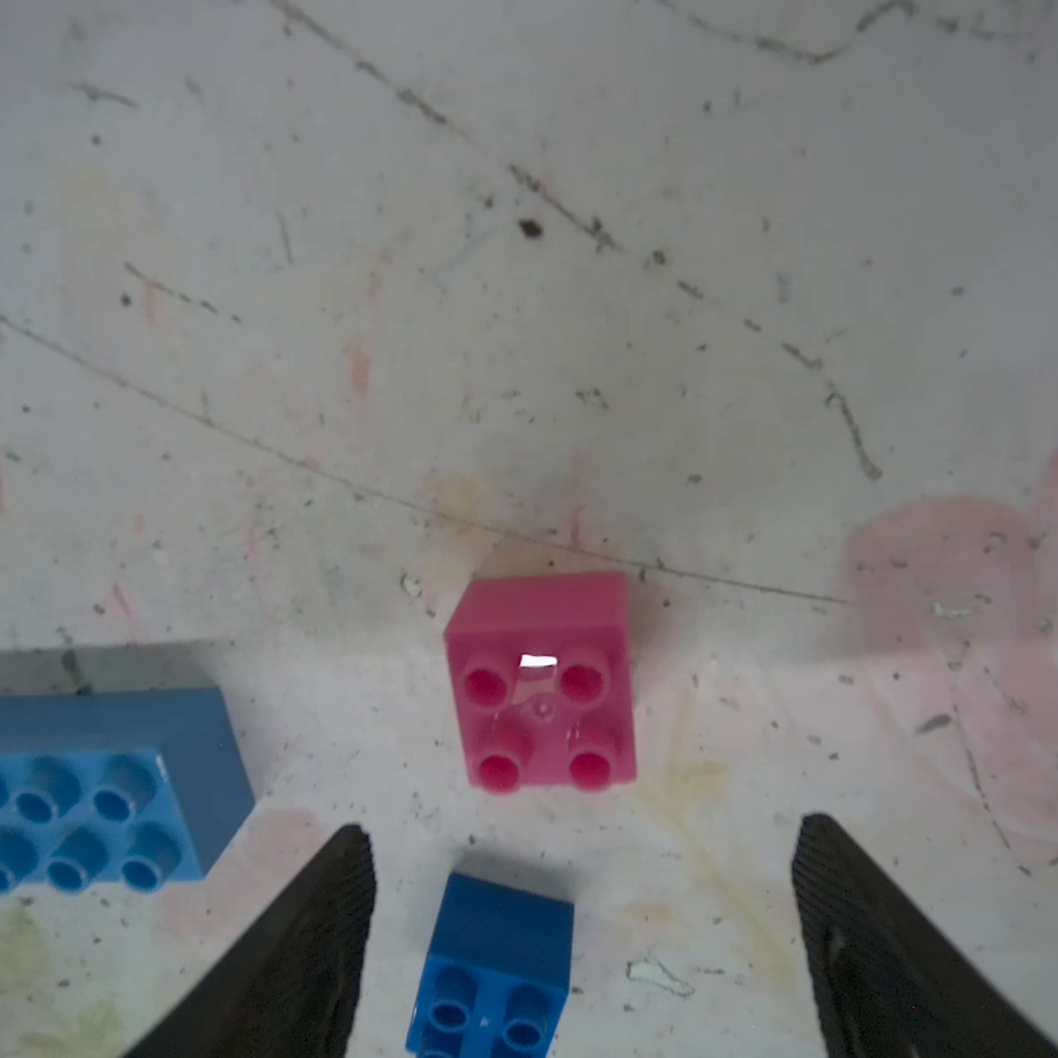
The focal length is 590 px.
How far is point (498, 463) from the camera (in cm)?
11.2
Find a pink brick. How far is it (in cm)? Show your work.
Position in the image: (542, 721)
Edges: (453, 689), (629, 679)
Span in the image = sqrt((629 - 453)^2 + (689 - 679)^2) = 176 px
Physical span ≈ 3.0 cm
Depth = focal length * physical span / span in the image = 590 * 3.0 / 176 = 10.1 cm
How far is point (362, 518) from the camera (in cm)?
11.7
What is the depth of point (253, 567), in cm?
12.1
